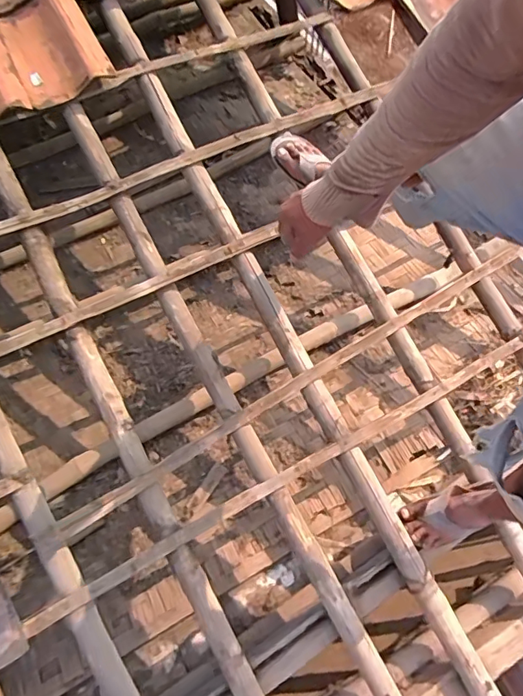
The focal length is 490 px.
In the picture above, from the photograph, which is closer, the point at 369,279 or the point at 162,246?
the point at 369,279

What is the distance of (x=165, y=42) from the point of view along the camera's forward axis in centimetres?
203.4

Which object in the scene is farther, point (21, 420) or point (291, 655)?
point (21, 420)

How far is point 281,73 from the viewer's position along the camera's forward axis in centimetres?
194.5

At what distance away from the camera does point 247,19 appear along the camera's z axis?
6.594ft

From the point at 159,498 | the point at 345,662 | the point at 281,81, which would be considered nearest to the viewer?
the point at 159,498

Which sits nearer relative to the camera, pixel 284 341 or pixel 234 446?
pixel 284 341

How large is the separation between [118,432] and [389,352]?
0.792 meters

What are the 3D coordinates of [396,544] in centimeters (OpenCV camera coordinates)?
(29.2, 41.6, 108.2)

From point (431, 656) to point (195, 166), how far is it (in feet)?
4.024

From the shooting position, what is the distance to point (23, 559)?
1.208 m

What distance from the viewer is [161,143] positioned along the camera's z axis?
6.050 ft

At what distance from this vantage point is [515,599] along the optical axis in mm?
1176

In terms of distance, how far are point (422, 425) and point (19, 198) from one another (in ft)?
3.751

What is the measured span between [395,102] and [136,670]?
1233 mm

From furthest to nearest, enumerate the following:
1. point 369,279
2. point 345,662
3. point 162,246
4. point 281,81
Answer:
point 281,81
point 162,246
point 345,662
point 369,279

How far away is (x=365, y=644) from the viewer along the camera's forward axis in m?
1.043

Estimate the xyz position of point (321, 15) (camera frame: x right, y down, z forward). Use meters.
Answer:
(0.158, -0.885, 1.230)

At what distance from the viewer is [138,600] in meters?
1.173

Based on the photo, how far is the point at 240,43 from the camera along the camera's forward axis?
1.177 metres

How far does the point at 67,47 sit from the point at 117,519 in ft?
3.660

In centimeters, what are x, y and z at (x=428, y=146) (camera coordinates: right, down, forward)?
(17.2, -21.0, 48.9)

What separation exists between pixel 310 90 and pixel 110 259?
102.9 centimetres
